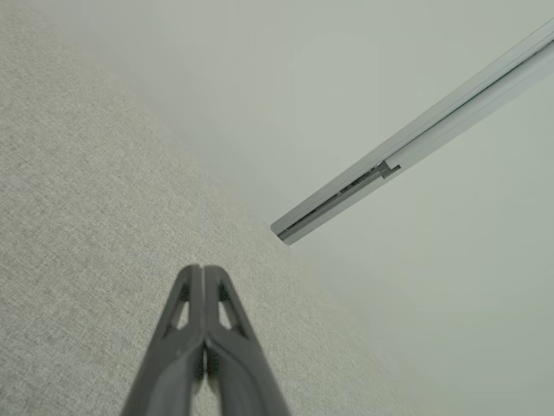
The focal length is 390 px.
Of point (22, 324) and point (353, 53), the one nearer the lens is point (22, 324).
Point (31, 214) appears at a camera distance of 7.5 in.
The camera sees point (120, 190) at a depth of 10.5 in.
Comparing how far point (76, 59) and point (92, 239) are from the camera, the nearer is point (92, 239).
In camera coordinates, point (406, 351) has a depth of 40.2 in.
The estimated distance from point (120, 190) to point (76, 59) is 6.8 in.
